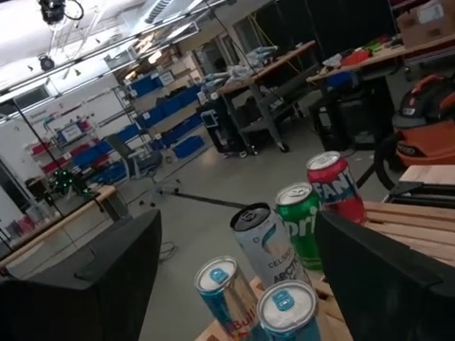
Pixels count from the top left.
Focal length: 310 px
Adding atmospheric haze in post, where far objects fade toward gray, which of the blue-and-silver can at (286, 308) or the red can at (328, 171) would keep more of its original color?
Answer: the blue-and-silver can
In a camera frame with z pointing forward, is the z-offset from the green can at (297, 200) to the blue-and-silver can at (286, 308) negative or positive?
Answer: negative
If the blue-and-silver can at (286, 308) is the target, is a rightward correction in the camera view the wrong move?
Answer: no
